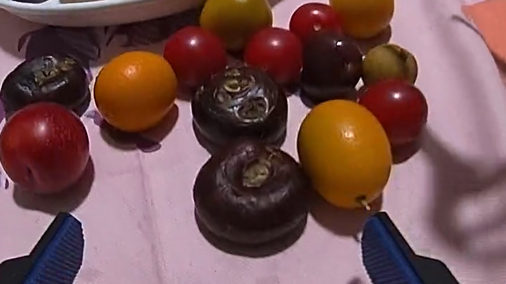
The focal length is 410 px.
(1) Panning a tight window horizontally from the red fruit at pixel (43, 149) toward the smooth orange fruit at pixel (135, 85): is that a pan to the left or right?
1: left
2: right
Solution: 2
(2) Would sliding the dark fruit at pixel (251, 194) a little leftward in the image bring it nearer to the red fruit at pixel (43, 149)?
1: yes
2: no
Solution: 1
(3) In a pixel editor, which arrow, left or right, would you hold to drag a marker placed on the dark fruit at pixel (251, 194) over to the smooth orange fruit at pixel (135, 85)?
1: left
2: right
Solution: 1
